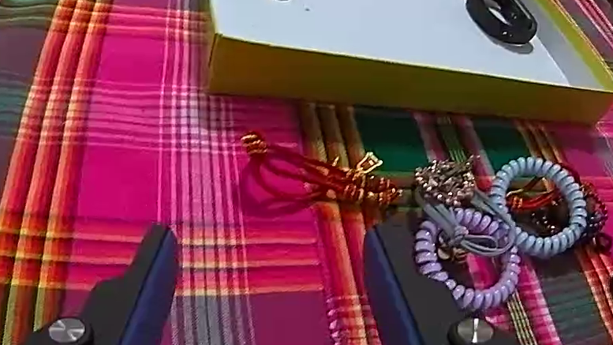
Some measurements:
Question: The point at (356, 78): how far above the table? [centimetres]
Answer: 2.0

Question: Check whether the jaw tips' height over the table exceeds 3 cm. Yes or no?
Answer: Yes

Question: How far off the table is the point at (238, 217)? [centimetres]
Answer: 0.0

